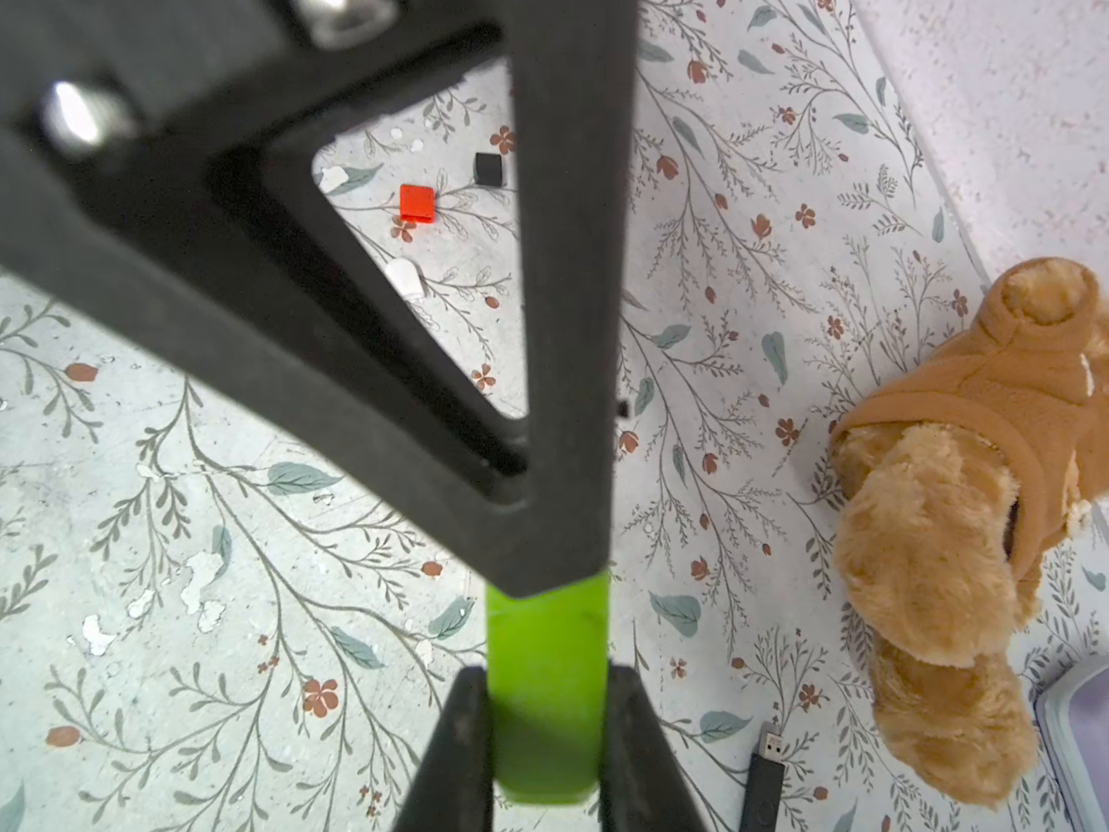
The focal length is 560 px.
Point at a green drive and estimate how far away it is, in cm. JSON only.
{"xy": [547, 630], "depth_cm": 8.3}
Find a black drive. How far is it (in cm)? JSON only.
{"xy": [759, 788], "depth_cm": 29.4}
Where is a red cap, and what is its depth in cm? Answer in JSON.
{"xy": [418, 203], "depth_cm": 29.3}
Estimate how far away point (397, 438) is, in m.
0.064
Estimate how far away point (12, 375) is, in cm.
22.7
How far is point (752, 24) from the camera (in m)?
0.398
